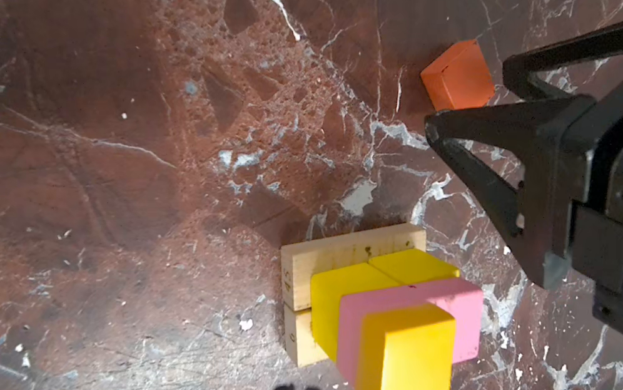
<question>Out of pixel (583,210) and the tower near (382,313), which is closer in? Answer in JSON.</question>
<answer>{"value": "pixel (583,210)"}</answer>
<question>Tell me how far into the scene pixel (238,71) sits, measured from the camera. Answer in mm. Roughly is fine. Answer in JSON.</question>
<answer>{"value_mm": 175}</answer>
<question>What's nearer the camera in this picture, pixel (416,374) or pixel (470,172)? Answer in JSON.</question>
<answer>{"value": "pixel (416,374)"}</answer>
